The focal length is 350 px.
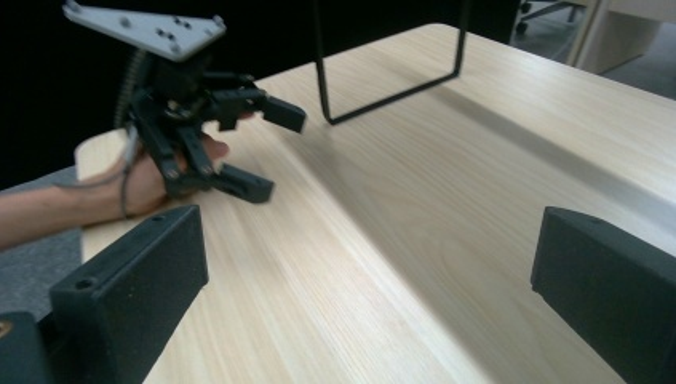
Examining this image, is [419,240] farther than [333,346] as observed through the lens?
Yes

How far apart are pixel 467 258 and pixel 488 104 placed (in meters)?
0.25

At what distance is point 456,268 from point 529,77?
0.36 m

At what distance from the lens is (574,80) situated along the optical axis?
47.3 centimetres

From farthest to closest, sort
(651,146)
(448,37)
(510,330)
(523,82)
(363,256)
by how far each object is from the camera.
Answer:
(448,37), (523,82), (651,146), (363,256), (510,330)

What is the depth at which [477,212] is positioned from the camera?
31.6cm

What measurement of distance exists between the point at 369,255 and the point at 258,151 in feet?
0.67

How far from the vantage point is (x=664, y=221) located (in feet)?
0.96

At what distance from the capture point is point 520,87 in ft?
1.55

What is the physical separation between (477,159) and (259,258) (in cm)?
24.4

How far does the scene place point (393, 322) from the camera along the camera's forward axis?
0.25 meters

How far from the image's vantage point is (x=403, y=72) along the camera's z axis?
0.53 metres

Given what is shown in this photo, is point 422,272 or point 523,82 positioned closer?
point 422,272

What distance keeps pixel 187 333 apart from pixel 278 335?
0.230 ft

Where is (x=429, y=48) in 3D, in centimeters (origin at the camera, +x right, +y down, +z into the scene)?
(15.6, -24.5, 59.4)

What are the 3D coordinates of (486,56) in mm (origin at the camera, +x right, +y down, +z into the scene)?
(238, -216, 554)

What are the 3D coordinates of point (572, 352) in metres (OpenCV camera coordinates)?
(0.154, 0.105, 0.226)

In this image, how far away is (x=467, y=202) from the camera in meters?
0.33

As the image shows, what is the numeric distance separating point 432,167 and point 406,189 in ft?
0.15

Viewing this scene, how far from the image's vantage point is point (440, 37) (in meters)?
0.63

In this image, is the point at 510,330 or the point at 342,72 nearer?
the point at 510,330

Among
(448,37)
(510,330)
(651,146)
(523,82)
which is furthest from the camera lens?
(448,37)

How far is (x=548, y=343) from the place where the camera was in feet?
0.75
